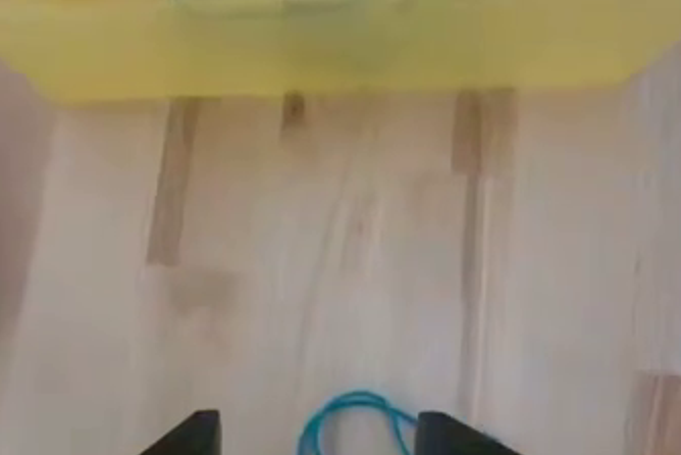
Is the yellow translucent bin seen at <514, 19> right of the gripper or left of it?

right

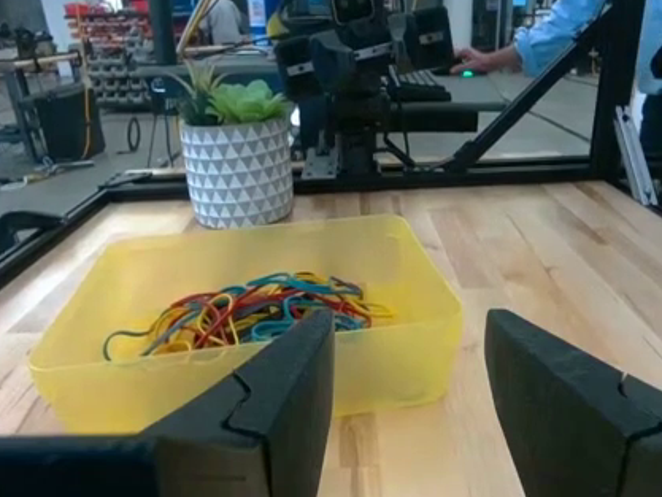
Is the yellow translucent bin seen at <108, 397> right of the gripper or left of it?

left

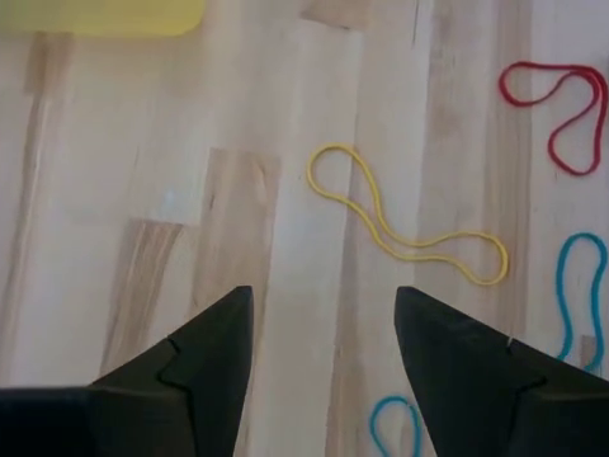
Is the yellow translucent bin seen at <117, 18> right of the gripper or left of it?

left

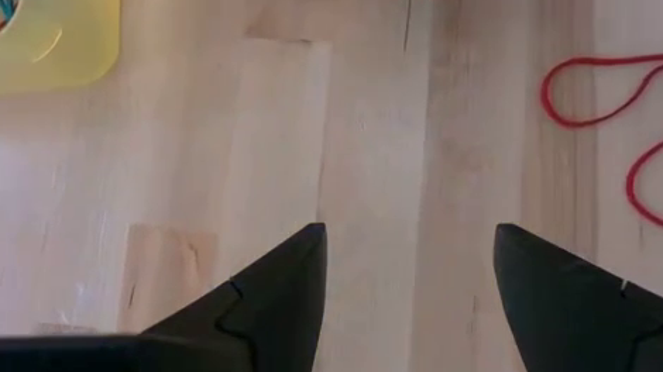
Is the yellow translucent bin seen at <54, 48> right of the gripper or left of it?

left

